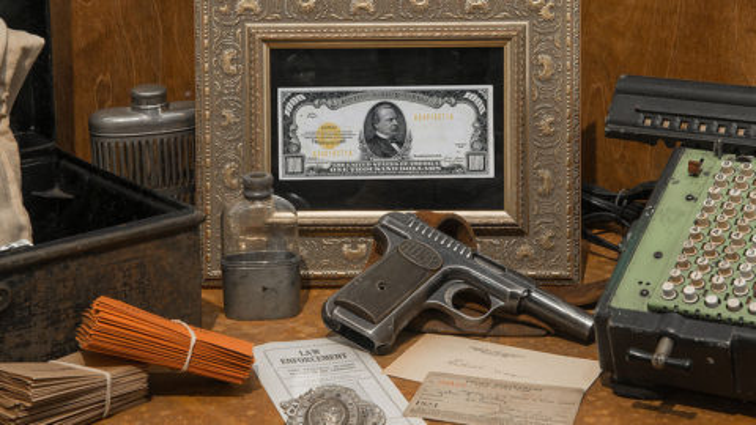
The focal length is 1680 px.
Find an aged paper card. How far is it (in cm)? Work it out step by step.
Position in the image: (492, 362)
Edges: (391, 364), (599, 372)
Apparent size = √((599 - 391)² + (372 - 364)²) = 208 px
Actual size ≈ 16.0 cm
Distance from the camera = focal length · actual size / apparent size = 1680 · 16.0 / 208 = 129.2 cm
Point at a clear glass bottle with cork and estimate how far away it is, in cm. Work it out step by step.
Position in the image: (260, 254)
Edges: (259, 172), (262, 318)
Apparent size = √((262 - 259)² + (318 - 172)²) = 146 px
Actual size ≈ 12.1 cm
Distance from the camera = focal length · actual size / apparent size = 1680 · 12.1 / 146 = 139.2 cm
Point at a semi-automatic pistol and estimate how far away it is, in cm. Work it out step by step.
Position in the image: (437, 285)
Edges: (333, 295), (591, 317)
Apparent size = √((591 - 333)² + (317 - 295)²) = 259 px
Actual size ≈ 20.5 cm
Distance from the camera = focal length · actual size / apparent size = 1680 · 20.5 / 259 = 133.0 cm
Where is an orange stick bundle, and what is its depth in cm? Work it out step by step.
Position in the image: (163, 342)
Edges: (82, 321), (251, 365)
Apparent size = √((251 - 82)² + (365 - 321)²) = 175 px
Actual size ≈ 12.6 cm
Distance from the camera = focal length · actual size / apparent size = 1680 · 12.6 / 175 = 121.0 cm
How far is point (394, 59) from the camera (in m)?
1.43
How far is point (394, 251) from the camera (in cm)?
135.2
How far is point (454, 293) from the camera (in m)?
1.35
